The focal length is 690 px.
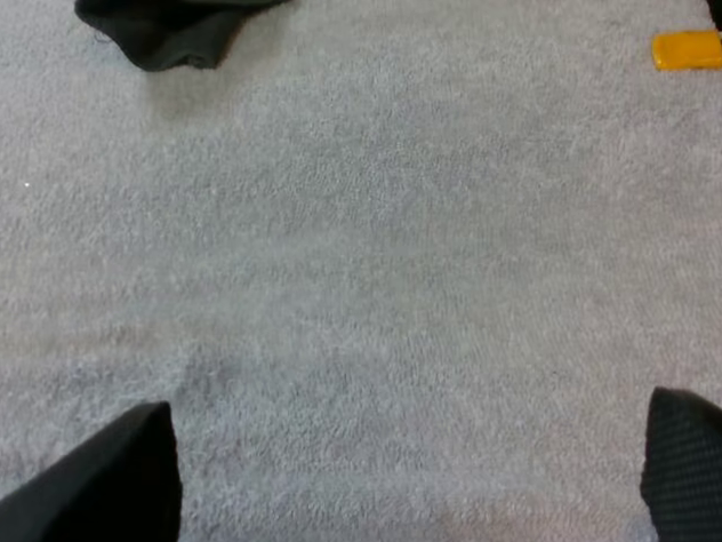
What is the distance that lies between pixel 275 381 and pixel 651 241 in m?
0.156

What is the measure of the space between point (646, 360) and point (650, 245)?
0.050m

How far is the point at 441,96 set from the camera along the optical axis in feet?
1.057

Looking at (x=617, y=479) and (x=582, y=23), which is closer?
(x=617, y=479)

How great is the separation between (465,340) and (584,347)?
4.3 cm

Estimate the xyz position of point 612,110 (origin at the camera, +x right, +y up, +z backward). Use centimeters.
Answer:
(11.1, 7.1, -30.9)

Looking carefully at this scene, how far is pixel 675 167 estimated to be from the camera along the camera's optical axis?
29.1cm

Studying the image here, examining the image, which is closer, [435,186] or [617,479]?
[617,479]

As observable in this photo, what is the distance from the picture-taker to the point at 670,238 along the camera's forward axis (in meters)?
0.275

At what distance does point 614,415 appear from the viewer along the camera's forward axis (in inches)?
9.46

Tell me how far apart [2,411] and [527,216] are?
0.217m

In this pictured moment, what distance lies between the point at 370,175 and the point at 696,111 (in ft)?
0.473

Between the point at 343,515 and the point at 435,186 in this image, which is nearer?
the point at 343,515

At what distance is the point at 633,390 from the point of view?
0.803 ft

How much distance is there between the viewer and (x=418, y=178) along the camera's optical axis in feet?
0.986

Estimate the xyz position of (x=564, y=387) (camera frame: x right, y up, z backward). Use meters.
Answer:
(0.072, -0.041, -0.247)

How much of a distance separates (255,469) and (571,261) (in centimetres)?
14.4

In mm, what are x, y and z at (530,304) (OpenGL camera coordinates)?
(65, -13, -265)

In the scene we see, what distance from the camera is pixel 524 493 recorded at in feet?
0.750

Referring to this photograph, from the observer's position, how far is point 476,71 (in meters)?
0.328

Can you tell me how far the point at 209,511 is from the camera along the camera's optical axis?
0.236m
